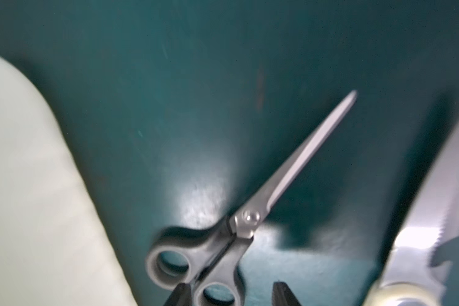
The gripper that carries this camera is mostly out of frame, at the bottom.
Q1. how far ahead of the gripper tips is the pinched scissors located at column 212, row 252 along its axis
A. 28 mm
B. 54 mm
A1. A

